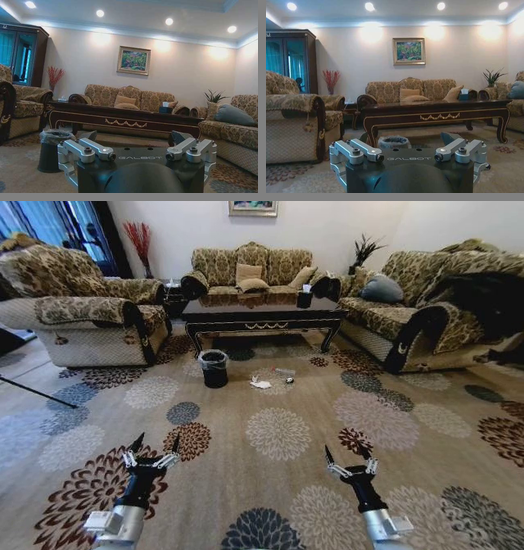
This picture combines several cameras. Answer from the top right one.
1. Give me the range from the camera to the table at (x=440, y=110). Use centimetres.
179.5cm.
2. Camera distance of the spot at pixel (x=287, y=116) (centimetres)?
138.0cm.
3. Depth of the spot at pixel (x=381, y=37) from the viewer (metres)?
3.914m.
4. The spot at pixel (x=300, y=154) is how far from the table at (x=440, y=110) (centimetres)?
148.0cm.
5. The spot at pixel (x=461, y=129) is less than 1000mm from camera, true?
Nope.
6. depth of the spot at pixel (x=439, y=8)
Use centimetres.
362.6cm.
